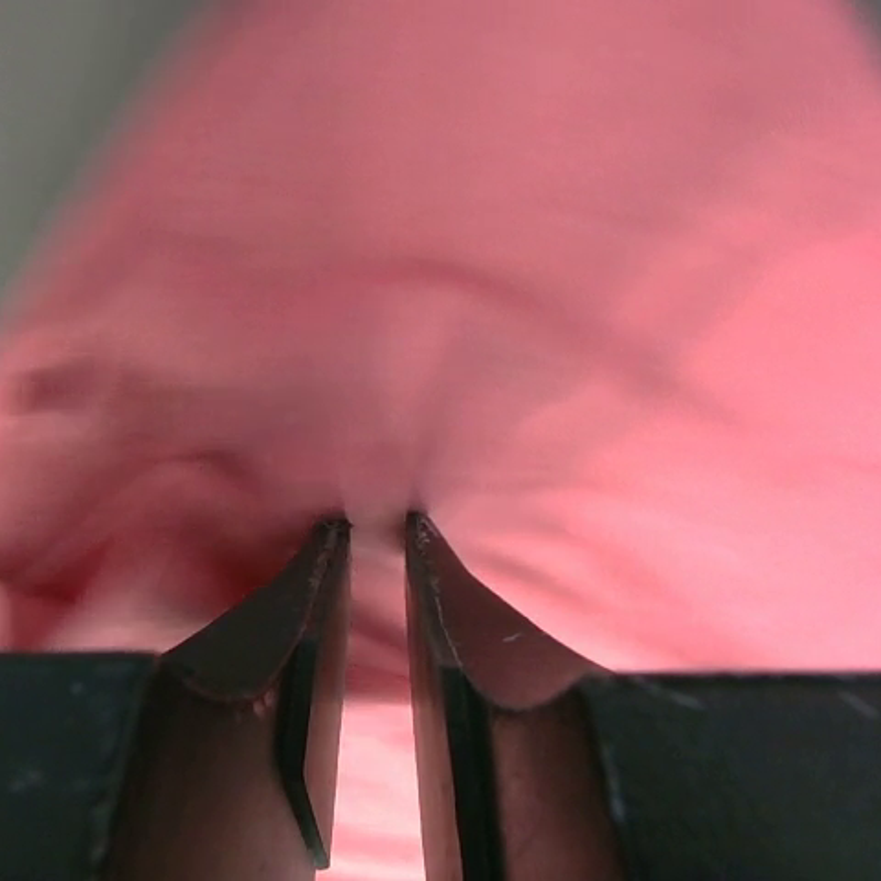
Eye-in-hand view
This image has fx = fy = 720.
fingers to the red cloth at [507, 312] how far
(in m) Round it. 0.05
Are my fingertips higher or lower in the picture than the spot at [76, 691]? higher
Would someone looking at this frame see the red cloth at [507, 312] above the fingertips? yes
